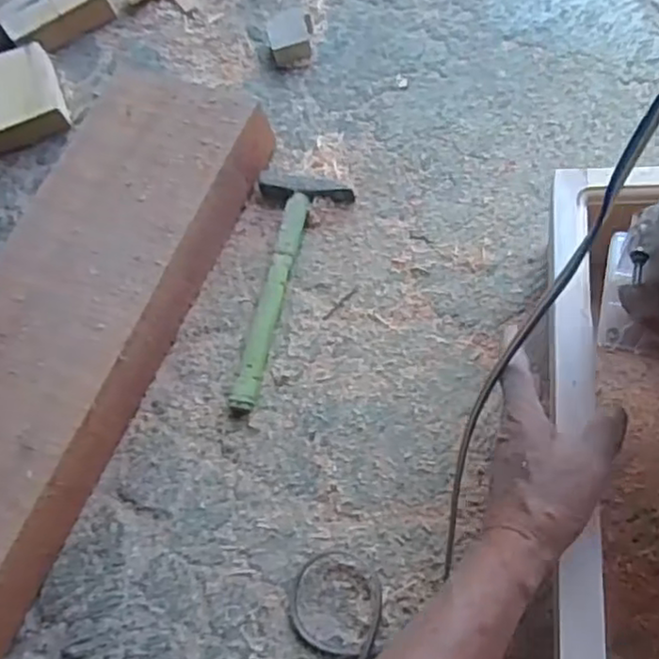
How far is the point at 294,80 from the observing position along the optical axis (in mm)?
764

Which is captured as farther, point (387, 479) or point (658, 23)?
point (658, 23)

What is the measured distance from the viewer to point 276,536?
1.861 feet

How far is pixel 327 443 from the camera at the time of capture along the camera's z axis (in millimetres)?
587

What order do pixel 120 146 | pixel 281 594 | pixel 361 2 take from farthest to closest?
pixel 361 2 > pixel 120 146 > pixel 281 594

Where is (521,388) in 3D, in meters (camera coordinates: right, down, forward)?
(0.129, 0.040, 0.438)

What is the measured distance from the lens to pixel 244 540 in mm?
573

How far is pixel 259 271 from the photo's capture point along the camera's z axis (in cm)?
67.7

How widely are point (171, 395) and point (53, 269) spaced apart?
14.6 centimetres

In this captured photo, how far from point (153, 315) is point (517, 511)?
0.376 meters

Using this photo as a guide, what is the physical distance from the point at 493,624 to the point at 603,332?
0.209m

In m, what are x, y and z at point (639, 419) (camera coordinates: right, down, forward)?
(0.259, 0.075, 0.526)

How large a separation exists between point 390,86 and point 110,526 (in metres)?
0.507

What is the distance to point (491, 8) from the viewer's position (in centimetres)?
74.3

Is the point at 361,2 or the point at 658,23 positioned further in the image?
the point at 361,2

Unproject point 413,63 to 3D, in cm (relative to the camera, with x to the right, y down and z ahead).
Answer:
(9.5, -28.2, 73.5)

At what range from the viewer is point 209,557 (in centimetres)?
57.3

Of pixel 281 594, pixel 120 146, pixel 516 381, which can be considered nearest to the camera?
pixel 516 381

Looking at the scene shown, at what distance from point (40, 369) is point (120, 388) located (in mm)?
62

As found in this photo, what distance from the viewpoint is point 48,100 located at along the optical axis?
805mm

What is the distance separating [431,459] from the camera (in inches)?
22.02

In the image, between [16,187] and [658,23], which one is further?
[16,187]

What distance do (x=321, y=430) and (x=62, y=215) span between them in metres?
0.302
